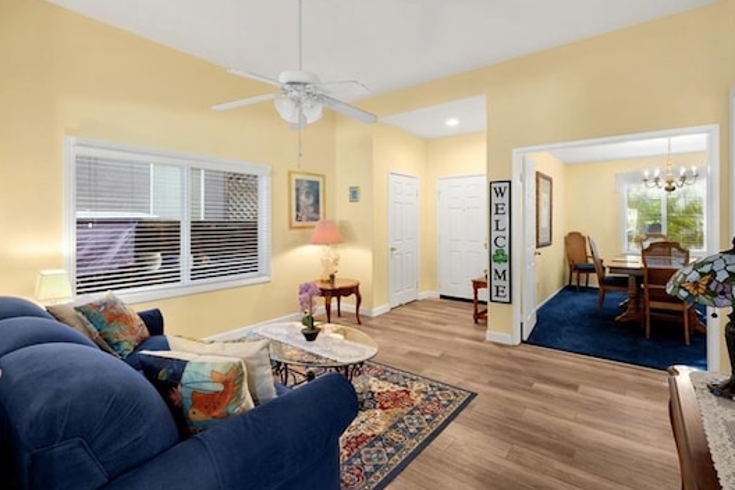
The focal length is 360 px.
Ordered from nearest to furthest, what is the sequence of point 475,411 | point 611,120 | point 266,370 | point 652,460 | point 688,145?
point 266,370, point 652,460, point 475,411, point 611,120, point 688,145

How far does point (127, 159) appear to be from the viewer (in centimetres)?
346

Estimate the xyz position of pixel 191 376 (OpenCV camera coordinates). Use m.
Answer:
(-0.62, 0.47, 1.36)

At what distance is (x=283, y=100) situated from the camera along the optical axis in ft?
8.57

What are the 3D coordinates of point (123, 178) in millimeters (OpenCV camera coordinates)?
(-2205, -610, 3471)

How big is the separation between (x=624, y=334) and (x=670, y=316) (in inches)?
21.1

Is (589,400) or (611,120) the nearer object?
(589,400)

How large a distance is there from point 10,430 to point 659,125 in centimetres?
424

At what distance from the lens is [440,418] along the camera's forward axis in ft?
8.26

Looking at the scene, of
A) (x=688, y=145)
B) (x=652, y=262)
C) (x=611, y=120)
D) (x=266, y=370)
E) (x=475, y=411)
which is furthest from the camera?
(x=688, y=145)

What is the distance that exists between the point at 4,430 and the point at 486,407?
8.28 ft

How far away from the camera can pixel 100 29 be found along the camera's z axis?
327 cm

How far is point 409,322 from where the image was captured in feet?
16.0

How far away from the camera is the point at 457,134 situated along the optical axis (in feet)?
19.3

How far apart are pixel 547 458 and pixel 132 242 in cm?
376

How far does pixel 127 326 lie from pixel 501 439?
261 centimetres

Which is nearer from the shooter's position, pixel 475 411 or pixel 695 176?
pixel 475 411

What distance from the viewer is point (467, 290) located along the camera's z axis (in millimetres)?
6045

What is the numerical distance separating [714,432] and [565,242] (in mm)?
6590

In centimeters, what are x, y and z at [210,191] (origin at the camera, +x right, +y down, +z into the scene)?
(-169, -59, 410)

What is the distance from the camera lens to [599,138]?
3.23 m

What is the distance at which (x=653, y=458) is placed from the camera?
78.5 inches

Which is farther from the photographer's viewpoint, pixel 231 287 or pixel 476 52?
pixel 231 287
